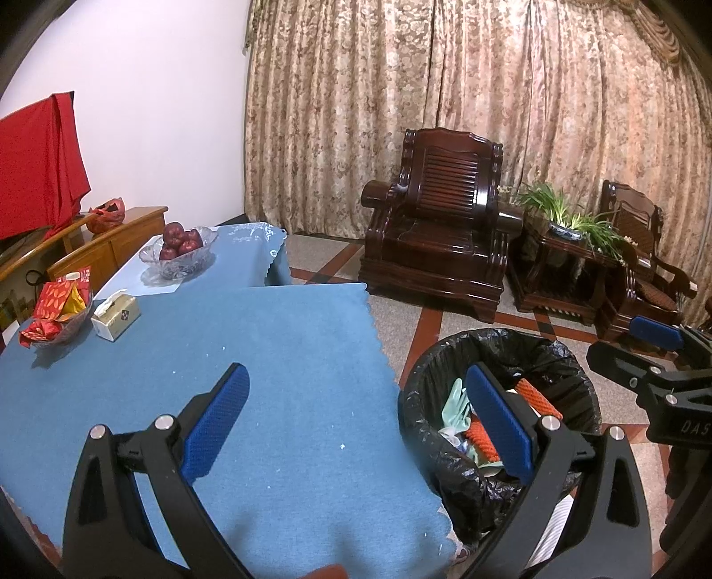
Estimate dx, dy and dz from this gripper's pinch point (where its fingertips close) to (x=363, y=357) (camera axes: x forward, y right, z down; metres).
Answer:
(0.339, 0.009, 0.079)

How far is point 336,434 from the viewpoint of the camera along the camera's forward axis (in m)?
0.335

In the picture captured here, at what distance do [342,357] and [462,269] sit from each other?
1057 millimetres

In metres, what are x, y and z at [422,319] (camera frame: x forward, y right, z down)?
(1.406, 0.332, 0.140)

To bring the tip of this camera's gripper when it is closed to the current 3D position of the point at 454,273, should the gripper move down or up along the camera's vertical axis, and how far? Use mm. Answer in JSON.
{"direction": "up", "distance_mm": 131}

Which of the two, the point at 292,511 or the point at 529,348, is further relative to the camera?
the point at 529,348

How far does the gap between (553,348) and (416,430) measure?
1.040 ft

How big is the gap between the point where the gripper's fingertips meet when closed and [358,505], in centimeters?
24.2

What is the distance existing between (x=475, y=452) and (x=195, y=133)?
2517 millimetres

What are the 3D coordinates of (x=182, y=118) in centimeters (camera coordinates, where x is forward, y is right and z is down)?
(146.0, -135.6, -134.0)

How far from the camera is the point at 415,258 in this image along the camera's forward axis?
1396 mm

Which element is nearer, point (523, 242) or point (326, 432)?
point (326, 432)

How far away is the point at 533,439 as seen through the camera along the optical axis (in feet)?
0.190

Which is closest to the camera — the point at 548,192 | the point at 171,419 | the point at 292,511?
the point at 171,419

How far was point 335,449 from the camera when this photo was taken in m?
0.314

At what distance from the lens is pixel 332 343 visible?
1.624 feet

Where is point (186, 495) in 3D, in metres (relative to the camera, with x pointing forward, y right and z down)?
(0.038, -0.038, 0.045)

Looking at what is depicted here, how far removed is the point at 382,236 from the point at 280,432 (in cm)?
121.2

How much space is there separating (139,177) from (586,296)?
3.203 metres

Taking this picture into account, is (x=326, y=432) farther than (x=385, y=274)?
No

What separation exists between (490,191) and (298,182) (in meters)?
1.600

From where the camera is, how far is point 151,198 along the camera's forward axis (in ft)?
4.801

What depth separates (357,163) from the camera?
207.9 cm

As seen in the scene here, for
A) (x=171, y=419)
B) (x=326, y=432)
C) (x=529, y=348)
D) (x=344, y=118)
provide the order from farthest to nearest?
(x=344, y=118) → (x=529, y=348) → (x=326, y=432) → (x=171, y=419)

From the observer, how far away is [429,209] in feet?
5.830

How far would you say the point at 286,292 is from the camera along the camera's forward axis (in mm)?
611

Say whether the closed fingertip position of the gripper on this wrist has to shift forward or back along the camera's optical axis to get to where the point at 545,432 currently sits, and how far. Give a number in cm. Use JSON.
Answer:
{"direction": "back", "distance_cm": 7.3}
